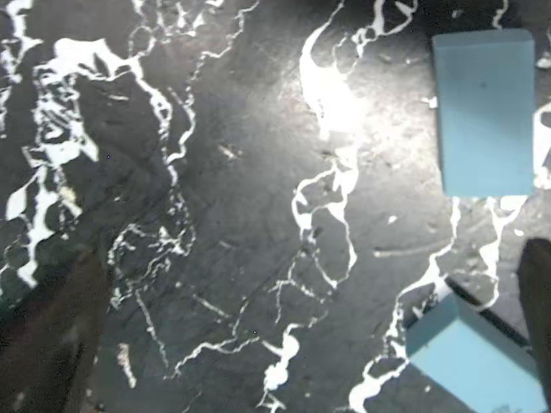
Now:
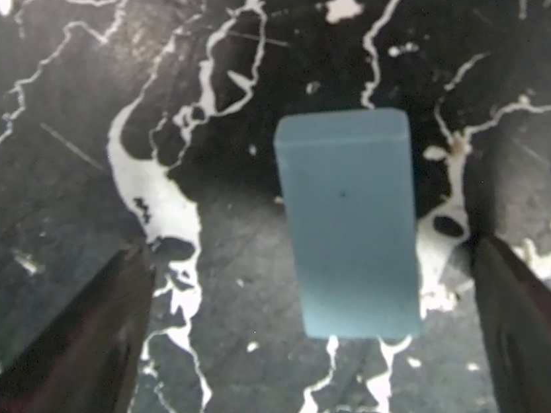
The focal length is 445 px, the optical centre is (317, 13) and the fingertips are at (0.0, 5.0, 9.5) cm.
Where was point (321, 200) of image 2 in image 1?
[467, 90]
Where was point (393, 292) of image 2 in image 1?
[514, 161]
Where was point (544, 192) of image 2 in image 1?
out of view
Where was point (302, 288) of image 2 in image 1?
[445, 162]
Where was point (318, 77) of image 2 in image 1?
[462, 6]
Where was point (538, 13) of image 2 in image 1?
out of view
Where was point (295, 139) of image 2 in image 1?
[449, 45]
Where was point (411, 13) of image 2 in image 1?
out of view
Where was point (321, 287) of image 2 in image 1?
[461, 157]
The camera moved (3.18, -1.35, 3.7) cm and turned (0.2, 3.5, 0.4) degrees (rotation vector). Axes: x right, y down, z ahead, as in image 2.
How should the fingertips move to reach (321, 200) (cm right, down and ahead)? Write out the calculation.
Same point in image 1: (467, 90)
Lens distortion: small
Corrected for the turn = (467, 90) rotated by (-0.2, -3.5, -0.4) degrees = (438, 89)
Shift in x = 438 − 321 = 117 px
Pixels from centre = 438 − 317 = 121 px
Depth = (focal length × move right − pixels from centre × move ahead) ÷ shift = (445 × 3.18 − 121 × 3.7) ÷ 117 = (1415.1 − 447.7) ÷ 117 = 967.4 ÷ 117 = 8.3 cm
Right of the camera ≈ 0.1 cm
Down from the camera ≈ 3.3 cm
From the fingertips = (right, down, depth) − fingertips = (0.1, 3.3, 8.3) − (0.0, 5.0, 9.5) = (0.1, -1.7, -1.2) cm
Between the fingers? no
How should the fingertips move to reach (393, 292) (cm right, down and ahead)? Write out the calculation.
Same point in image 1: (514, 161)
Lens distortion: small
Corrected for the turn = (514, 161) rotated by (-0.2, -3.5, -0.4) degrees = (484, 158)
Shift in y = 158 − 292 = -134 px
Pixels from centre = 158 − 13 = 145 px
Depth = (focal length × move down − pixels from centre × move ahead) ÷ shift = (445 × (-1.35) − 145 × 3.7) ÷ (-134) = (-600.75 − 536.5) ÷ (-134) = -1137.25 ÷ (-134) = 8.5 cm
Right of the camera ≈ 1.5 cm
Down from the camera ≈ 5.0 cm
From the fingertips = (right, down, depth) − fingertips = (1.5, 5.0, 8.5) − (0.0, 5.0, 9.5) = (1.5, 0.0, -1.0) cm
Between the fingers? yes
